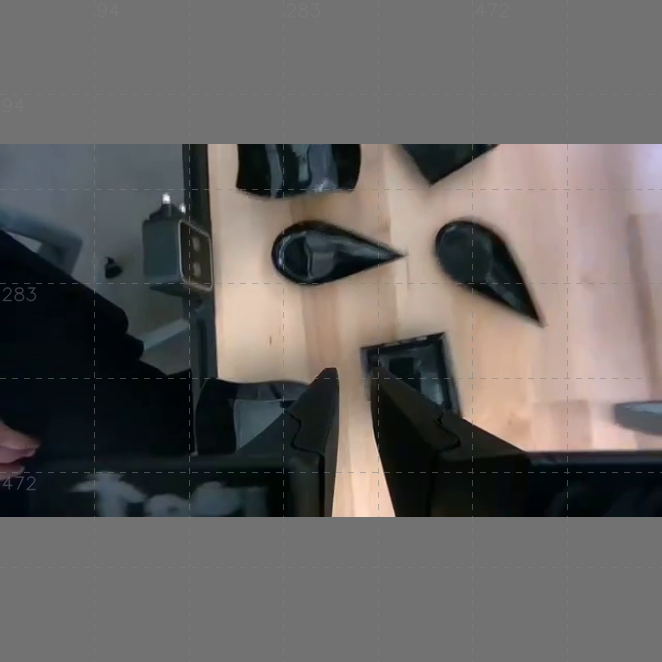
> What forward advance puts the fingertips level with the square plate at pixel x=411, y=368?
approximately 12.0cm
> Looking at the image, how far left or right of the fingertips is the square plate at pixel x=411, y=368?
right by 4.8cm
